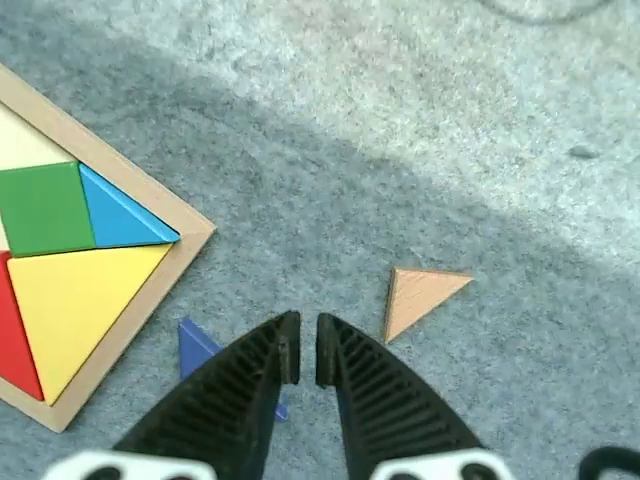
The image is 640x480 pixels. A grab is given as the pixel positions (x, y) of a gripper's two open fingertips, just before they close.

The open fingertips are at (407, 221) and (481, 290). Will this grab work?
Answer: No

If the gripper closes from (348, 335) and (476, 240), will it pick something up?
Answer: No

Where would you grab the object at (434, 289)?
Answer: [[378, 248], [440, 325]]

